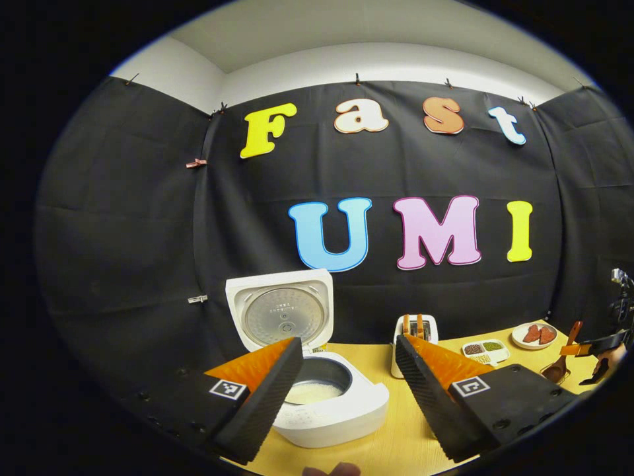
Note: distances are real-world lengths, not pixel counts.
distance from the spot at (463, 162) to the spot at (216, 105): 142 centimetres
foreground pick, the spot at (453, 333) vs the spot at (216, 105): the spot at (453, 333)
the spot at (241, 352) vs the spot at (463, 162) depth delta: 25 centimetres
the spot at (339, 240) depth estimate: 80 centimetres
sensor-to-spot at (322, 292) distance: 47 centimetres
